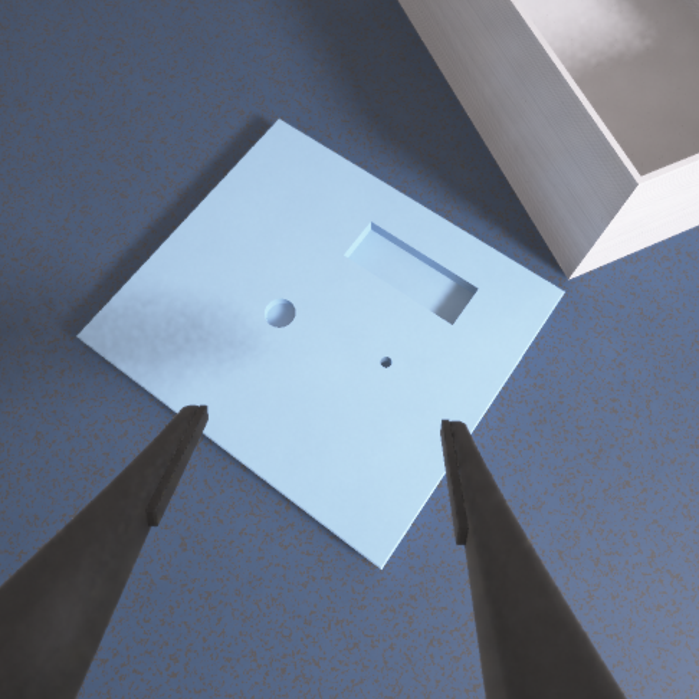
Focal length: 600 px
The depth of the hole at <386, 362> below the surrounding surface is 0.6 cm.
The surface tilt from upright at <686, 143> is 90 deg.
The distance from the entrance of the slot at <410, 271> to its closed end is 0.6 cm.
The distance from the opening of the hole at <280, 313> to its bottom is 0.4 cm.
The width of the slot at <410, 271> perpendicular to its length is 1.8 cm.
